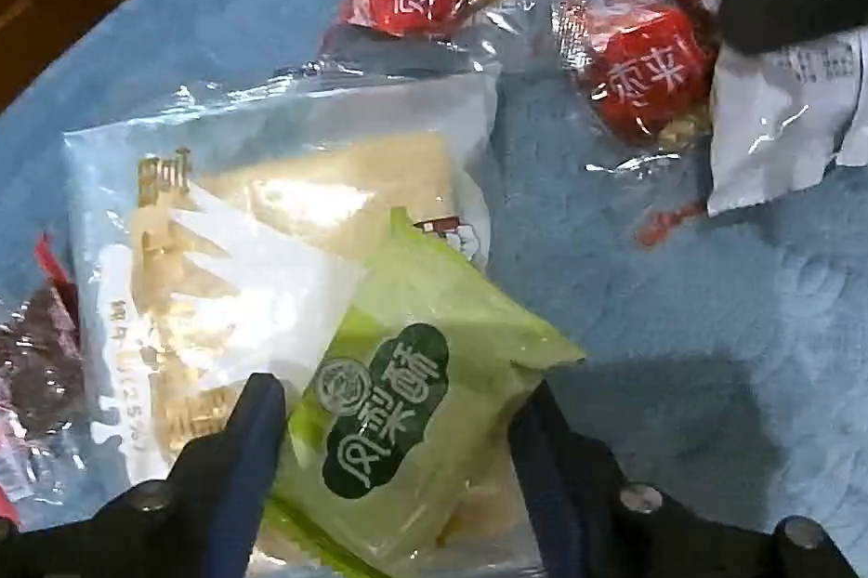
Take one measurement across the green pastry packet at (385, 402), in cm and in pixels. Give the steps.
Real span ≈ 3.7 cm
Endpoints: (323, 359), (480, 467)
Span in pixels = √((480 − 323)² + (467 − 359)²) = 191 px
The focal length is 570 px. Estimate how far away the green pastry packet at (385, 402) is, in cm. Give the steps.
Distance from the camera = focal length × real span ÷ span in pixels = 570 × 3.7 ÷ 191 = 11.0 cm
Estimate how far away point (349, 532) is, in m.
0.102
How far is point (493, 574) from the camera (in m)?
0.131
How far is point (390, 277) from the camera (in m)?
0.111
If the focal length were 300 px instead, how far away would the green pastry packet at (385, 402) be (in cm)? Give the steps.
Distance from the camera = focal length × real span ÷ span in pixels = 300 × 3.7 ÷ 191 = 5.8 cm
